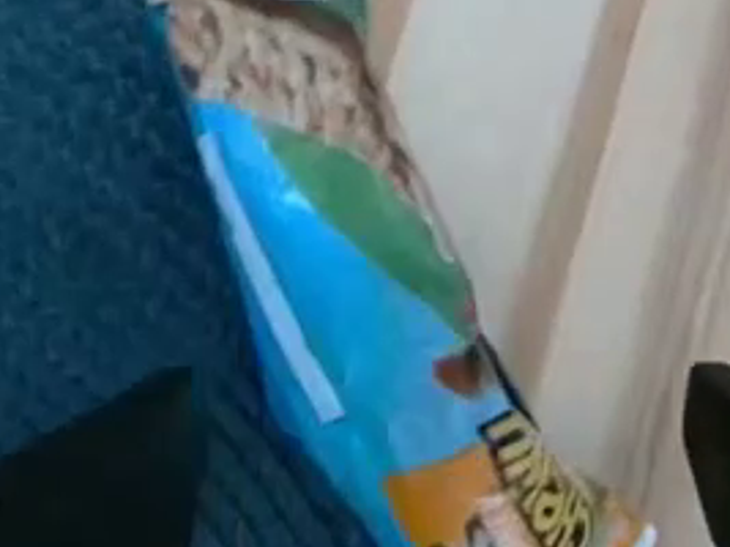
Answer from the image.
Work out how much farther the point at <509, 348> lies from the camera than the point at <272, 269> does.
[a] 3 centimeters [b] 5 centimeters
[a]
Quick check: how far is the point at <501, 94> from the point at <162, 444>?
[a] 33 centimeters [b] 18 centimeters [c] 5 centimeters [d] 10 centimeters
[d]
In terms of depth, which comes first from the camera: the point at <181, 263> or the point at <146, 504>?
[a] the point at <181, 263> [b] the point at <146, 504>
[b]
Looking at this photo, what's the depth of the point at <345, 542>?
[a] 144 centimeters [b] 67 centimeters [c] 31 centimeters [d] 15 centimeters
[d]
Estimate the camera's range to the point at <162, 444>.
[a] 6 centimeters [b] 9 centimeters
[b]
